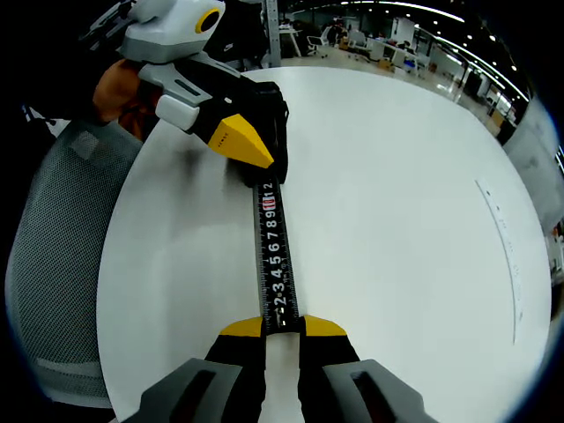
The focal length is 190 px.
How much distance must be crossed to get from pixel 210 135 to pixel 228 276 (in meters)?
0.112

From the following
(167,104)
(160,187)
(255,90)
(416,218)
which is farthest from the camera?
(160,187)

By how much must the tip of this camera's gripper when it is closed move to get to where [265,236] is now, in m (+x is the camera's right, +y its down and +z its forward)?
(-0.017, -0.053, 0.005)

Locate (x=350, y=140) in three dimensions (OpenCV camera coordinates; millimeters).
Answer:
(84, -107, 211)

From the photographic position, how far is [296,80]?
0.317 metres

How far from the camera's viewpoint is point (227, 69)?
15.3 cm

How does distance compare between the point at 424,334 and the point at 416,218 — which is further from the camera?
the point at 416,218

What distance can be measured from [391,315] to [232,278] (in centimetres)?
13.5

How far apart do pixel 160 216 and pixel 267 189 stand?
122 mm

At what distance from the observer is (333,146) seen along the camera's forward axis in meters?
0.205

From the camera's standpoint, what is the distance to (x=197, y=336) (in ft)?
0.392

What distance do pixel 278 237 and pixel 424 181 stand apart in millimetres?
197

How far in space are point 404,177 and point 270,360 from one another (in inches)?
9.11

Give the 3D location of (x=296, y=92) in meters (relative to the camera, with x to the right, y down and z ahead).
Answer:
(0.022, -0.244, 0.281)

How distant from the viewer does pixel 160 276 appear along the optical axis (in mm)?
142

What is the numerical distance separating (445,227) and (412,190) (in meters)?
0.060

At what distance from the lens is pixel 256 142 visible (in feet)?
0.430

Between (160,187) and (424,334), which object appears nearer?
(424,334)

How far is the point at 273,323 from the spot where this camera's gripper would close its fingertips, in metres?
0.023

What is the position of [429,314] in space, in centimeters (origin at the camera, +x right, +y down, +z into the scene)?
(13.3, 8.2, 11.8)

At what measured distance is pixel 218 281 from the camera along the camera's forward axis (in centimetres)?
14.1

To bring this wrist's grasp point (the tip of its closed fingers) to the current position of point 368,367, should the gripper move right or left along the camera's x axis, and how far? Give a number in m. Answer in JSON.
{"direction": "right", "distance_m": 0.027}

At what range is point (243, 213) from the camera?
16.8 centimetres

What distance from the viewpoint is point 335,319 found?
12.5 cm

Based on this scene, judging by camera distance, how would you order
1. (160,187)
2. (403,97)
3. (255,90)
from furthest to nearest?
(403,97) → (160,187) → (255,90)

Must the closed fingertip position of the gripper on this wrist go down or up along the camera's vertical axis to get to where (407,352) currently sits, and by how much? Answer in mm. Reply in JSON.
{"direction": "down", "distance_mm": 47}
